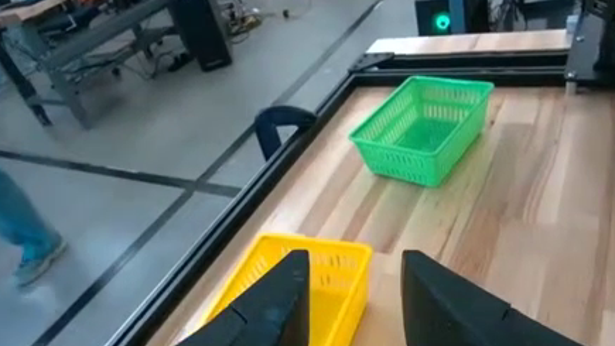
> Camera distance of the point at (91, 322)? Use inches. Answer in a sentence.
In this image, the depth of the point at (91, 322) is roughly 68.0 in.
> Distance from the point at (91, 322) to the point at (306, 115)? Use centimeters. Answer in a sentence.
The distance of the point at (306, 115) from the point at (91, 322) is about 150.7 cm.
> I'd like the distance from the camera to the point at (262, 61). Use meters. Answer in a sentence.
The point at (262, 61) has a depth from the camera of 3.546 m.
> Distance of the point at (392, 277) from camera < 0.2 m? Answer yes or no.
no
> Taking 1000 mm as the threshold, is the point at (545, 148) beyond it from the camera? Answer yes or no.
no
